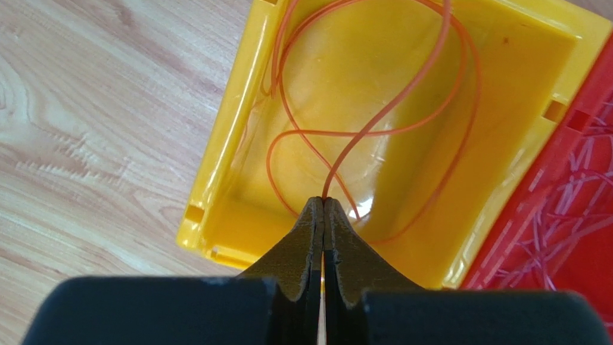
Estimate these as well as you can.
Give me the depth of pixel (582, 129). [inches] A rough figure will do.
5 inches.
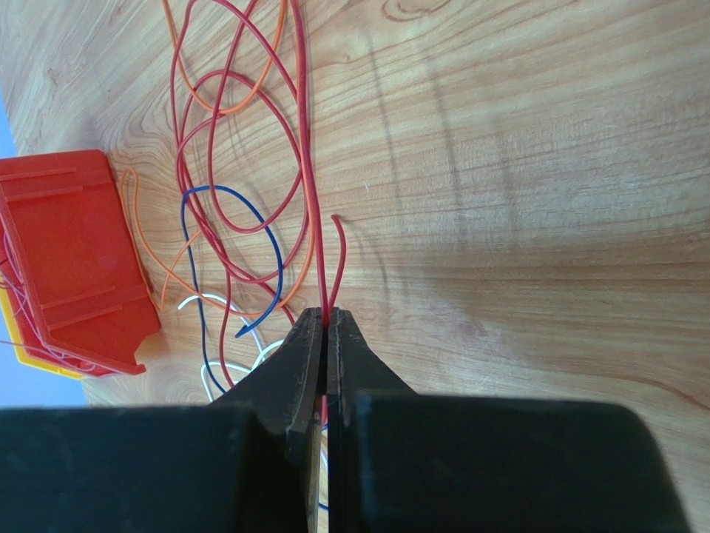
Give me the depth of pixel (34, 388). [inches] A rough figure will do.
27 inches.
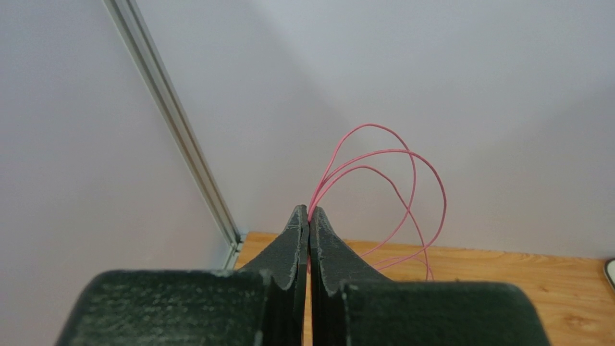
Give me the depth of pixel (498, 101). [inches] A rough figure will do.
19 inches.
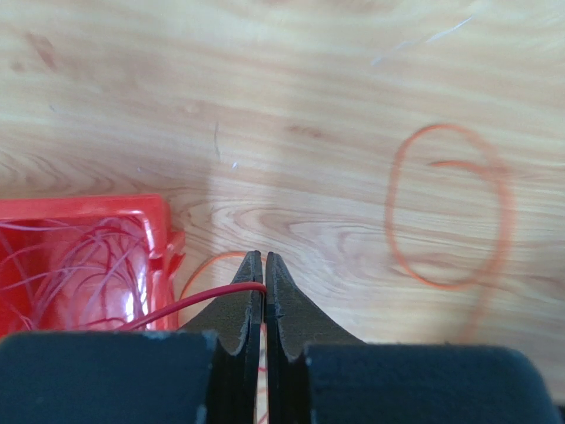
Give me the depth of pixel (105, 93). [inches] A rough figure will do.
10 inches.
